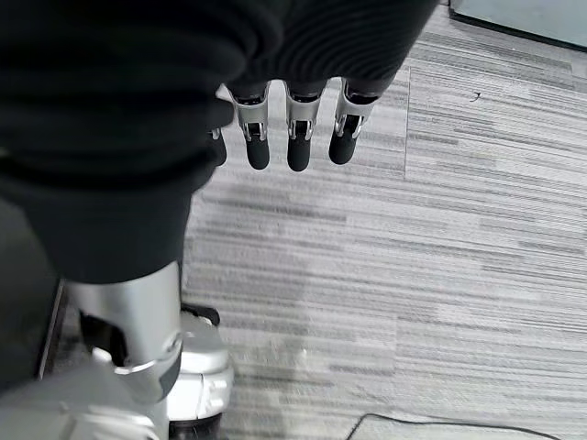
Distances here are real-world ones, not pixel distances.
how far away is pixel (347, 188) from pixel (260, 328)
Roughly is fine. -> 36 cm
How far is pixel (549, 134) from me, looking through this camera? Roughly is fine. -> 71 cm
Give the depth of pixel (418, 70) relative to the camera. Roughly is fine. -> 73 cm
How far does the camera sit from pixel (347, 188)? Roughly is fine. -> 66 cm
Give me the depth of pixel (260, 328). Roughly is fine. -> 59 cm
